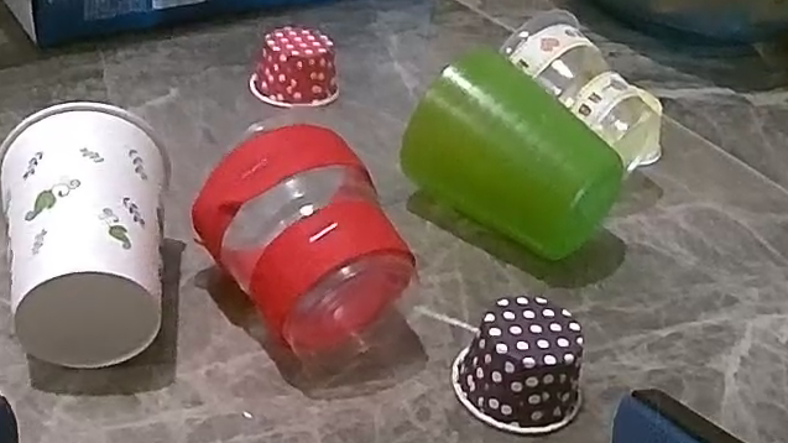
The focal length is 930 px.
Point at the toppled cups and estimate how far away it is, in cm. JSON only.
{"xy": [84, 233], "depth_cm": 31.2}
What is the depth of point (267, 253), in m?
0.321
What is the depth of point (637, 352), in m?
0.362
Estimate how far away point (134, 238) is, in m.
0.322
